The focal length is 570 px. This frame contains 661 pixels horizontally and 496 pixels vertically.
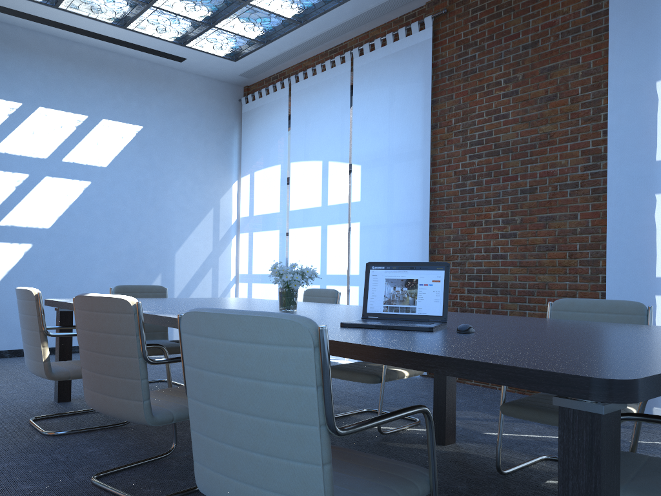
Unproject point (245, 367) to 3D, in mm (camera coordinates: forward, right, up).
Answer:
(1460, -217, -247)

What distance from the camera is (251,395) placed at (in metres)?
1.46

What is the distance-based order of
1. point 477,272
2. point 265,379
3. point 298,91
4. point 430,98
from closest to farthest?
point 265,379, point 477,272, point 430,98, point 298,91

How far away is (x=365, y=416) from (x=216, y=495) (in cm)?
272

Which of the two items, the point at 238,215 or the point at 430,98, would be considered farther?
the point at 238,215

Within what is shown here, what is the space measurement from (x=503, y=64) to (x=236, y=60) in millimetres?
3975

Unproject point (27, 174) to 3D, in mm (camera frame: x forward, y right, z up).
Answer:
(6992, -3705, 1175)

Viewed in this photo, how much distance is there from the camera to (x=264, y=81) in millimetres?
8583

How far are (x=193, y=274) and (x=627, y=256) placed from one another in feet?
19.3

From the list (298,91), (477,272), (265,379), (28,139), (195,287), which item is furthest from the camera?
(195,287)

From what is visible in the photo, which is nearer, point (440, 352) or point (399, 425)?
point (440, 352)

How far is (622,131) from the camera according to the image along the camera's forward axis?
14.7ft

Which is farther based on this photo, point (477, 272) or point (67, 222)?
point (67, 222)

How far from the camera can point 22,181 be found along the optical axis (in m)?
6.96

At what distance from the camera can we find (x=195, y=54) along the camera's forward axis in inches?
303

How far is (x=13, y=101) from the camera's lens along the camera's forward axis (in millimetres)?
6900

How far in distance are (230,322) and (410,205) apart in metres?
4.88

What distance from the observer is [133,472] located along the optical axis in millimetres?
2933

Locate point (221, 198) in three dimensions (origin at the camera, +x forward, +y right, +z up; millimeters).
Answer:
(8712, -1667, 1100)

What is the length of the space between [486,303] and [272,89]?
4625 millimetres

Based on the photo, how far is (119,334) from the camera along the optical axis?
8.18 feet

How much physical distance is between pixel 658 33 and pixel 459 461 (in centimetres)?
351

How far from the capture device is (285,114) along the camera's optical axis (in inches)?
313
